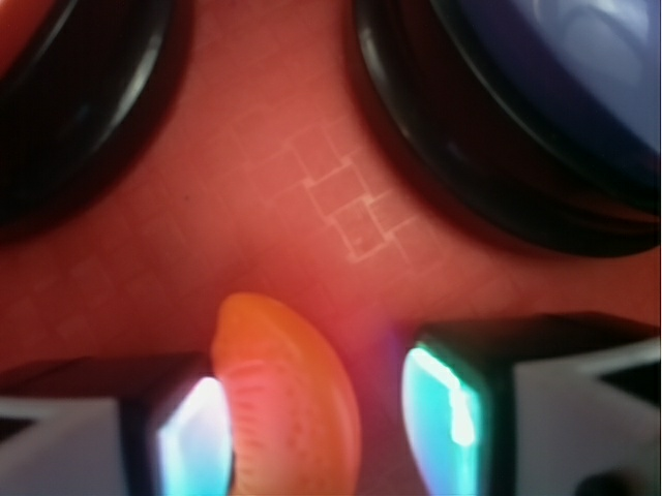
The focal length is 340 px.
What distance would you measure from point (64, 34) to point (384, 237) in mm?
58

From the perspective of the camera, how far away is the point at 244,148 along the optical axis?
0.209 ft

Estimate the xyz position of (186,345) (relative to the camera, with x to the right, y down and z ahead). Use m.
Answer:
(-0.024, 0.017, 0.063)

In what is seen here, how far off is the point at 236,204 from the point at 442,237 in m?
0.040

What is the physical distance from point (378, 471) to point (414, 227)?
0.156 feet

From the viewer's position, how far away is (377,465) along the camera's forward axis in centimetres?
6.4

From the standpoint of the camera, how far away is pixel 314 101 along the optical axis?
0.064m

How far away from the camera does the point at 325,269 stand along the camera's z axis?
0.064m

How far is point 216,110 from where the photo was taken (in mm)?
64

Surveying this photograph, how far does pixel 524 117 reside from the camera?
1.61 inches

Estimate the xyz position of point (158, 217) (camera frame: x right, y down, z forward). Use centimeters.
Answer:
(-2.9, -0.7, 6.3)

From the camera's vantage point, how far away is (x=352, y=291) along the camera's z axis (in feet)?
0.210

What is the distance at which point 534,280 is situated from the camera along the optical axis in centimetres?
6.6

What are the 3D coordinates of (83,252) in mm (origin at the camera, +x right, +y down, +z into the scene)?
(-43, 0, 62)

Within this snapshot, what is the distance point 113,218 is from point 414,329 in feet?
0.198

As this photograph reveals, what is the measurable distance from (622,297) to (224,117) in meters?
0.089

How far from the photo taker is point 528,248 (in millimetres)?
66

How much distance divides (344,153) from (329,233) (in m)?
0.015
